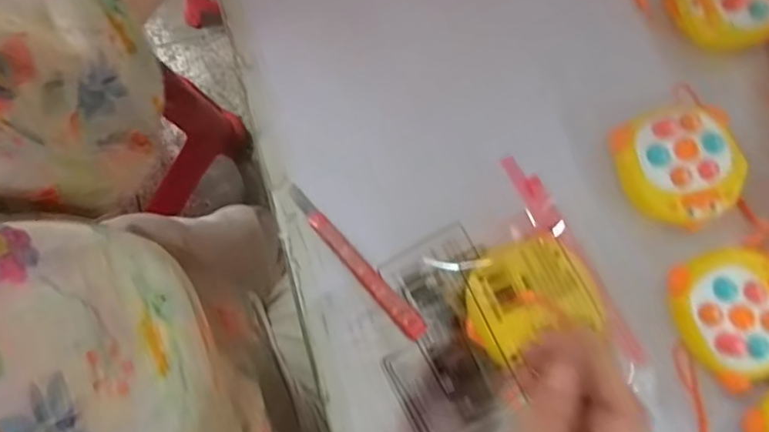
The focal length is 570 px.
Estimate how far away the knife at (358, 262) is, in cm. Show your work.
Edge pixels: (291, 184), (422, 337)
Actual span parallel to the image plane ≈ 14.3 cm
Span in pixels = √((422 − 291)² + (337 − 184)²) = 201 px
Distance from the camera = focal length × actual span ÷ span in pixels = 570 × 14.3 ÷ 201 = 40.6 cm
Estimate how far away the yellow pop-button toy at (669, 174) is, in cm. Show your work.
Edge pixels: (649, 111), (704, 226)
Actual span parallel to the image plane ≈ 9.3 cm
Span in pixels = √((704 − 649)² + (226 − 111)²) = 127 px
Distance from the camera = focal length × actual span ÷ span in pixels = 570 × 9.3 ÷ 127 = 41.7 cm
